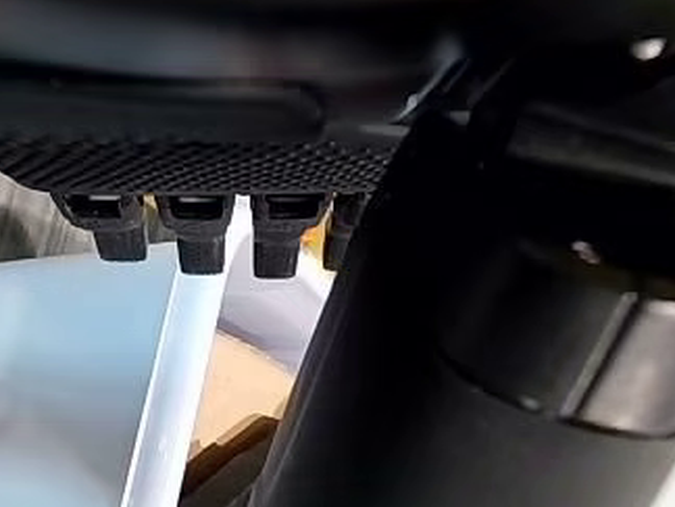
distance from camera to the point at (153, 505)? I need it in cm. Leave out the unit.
33.6

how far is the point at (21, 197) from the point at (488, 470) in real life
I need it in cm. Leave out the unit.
86.4

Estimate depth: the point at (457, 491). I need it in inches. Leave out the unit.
2.7

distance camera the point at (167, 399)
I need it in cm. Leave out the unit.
35.4

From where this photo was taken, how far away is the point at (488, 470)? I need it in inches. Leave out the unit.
2.6

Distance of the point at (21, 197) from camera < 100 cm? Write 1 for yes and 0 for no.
1

